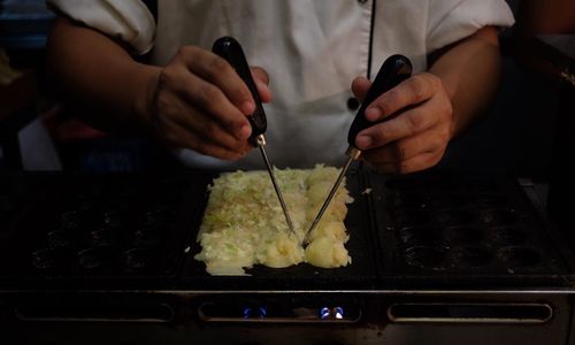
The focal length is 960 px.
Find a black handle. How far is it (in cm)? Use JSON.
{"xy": [245, 75], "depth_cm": 88.5}
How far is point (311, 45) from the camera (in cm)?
108.1
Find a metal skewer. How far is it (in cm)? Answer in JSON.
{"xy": [360, 123], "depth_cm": 88.5}
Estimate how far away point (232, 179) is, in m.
1.01
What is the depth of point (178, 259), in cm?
86.7
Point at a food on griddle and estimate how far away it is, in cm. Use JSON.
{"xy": [266, 225], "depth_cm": 93.0}
